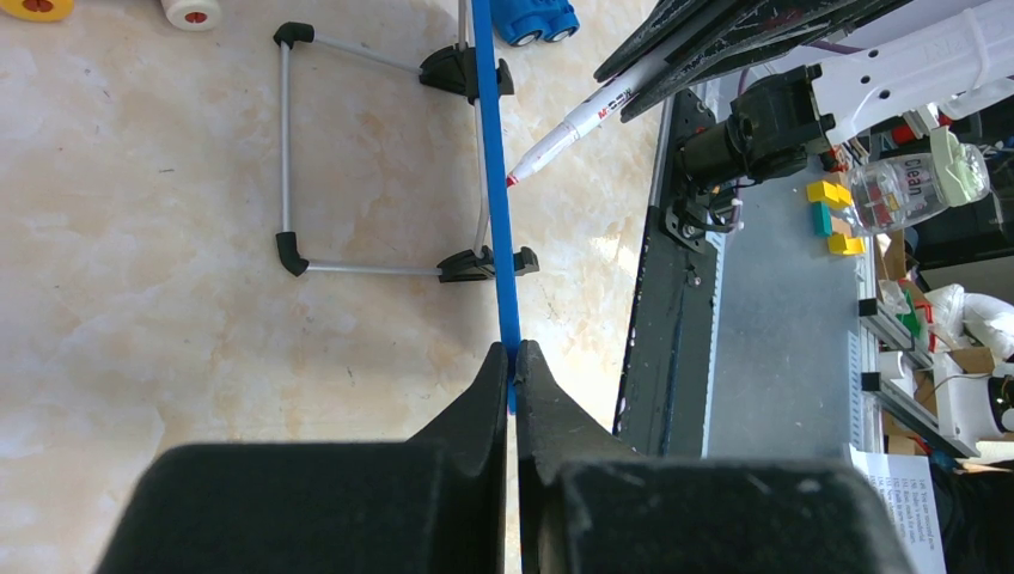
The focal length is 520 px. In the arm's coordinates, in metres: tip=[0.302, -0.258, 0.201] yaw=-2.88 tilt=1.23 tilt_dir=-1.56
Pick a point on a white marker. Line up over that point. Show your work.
White marker: pixel (614, 95)
Spot straight below the gripper: (326, 394)
Error right in the picture ≈ 0.034 m
Error up in the picture ≈ 0.095 m
Picture right, in the arm's axes = (cos(yaw), sin(yaw)) = (cos(-2.88), sin(-2.88)) = (-0.966, -0.259)
Picture up, in the arm's axes = (-sin(yaw), cos(yaw)) = (0.259, -0.966)
Move = error right × picture right + error up × picture up = 0.034 × (-0.966, -0.259) + 0.095 × (0.259, -0.966) = (-0.008, -0.101) m
Target = tip + move = (0.302, -0.258) + (-0.008, -0.101) = (0.294, -0.359) m
Length of the move = √((-0.008)² + (-0.101)²) = 0.101 m
Lined up before the move (within 0.02 m)? 0.101 ≥ 0.02, so no
